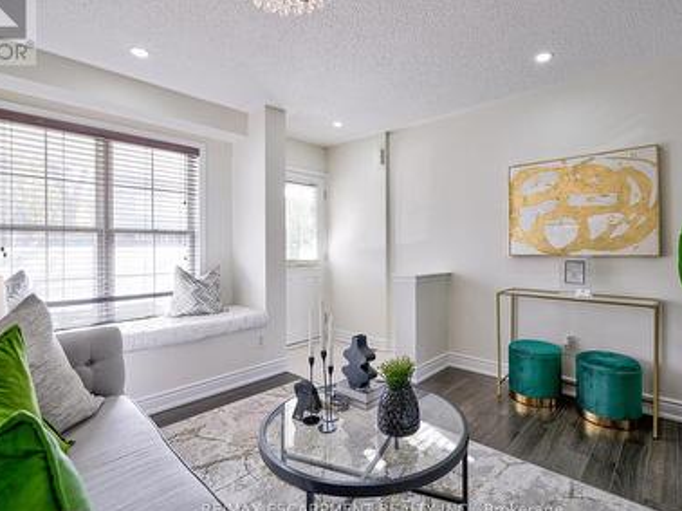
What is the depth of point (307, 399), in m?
1.694
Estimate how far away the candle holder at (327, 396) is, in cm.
170.2
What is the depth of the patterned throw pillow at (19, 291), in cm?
244.7
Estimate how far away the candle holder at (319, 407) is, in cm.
169.3
